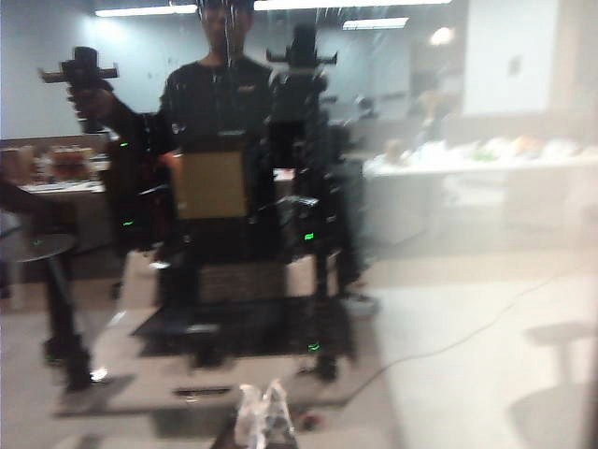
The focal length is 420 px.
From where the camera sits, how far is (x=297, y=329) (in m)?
1.202

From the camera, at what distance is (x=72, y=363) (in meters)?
1.029

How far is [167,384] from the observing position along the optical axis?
3.494 feet

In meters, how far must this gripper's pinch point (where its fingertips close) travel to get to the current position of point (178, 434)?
0.990

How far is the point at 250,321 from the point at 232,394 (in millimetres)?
237

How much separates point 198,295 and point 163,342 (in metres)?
0.213

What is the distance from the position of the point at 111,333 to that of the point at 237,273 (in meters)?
0.415

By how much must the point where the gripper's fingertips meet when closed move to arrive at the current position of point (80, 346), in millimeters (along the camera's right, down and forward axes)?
(-535, 263, 945)

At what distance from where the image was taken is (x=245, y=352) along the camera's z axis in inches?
46.06

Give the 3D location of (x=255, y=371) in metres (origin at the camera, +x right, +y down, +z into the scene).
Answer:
(-0.125, 0.380, 1.091)

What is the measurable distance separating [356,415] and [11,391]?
0.901 meters

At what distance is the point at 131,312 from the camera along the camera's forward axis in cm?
140.6

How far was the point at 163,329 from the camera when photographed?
1.216m

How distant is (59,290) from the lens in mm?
1005

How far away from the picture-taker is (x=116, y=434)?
3.128 feet

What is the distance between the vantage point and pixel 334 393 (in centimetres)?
101.4

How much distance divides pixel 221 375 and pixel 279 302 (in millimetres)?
304

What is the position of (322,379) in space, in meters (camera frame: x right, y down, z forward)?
(0.046, 0.387, 1.058)

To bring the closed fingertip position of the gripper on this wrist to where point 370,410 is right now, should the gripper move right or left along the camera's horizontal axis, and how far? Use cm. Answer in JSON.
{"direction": "right", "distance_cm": 16.3}

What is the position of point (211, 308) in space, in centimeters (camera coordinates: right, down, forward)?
(-28.5, 26.2, 130.9)

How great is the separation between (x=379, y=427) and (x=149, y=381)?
57.6 cm
